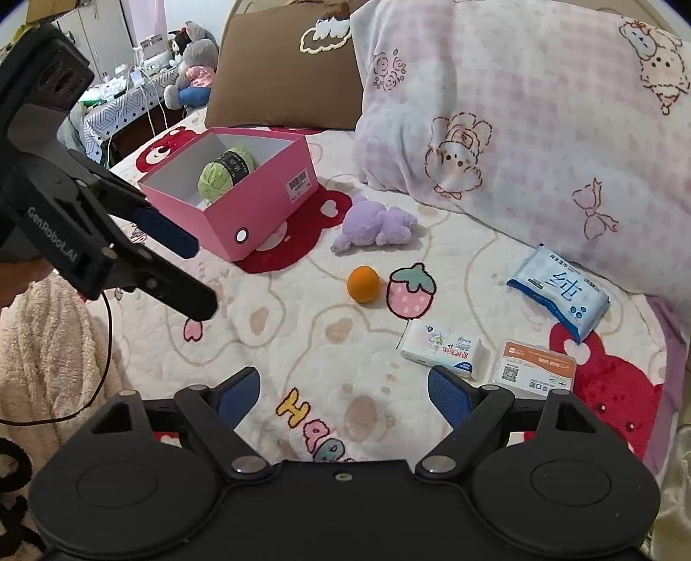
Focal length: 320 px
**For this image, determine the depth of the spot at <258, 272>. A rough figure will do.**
The spot at <258, 272> sits about 18 inches away.

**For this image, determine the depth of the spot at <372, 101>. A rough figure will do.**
The spot at <372, 101> sits about 19 inches away.

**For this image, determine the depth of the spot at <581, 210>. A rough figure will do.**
The spot at <581, 210> sits about 12 inches away.

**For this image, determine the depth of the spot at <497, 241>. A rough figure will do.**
The spot at <497, 241> sits about 16 inches away.

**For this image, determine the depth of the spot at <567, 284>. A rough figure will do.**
The spot at <567, 284> sits about 13 inches away.

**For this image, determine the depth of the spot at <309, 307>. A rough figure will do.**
The spot at <309, 307> sits about 16 inches away.

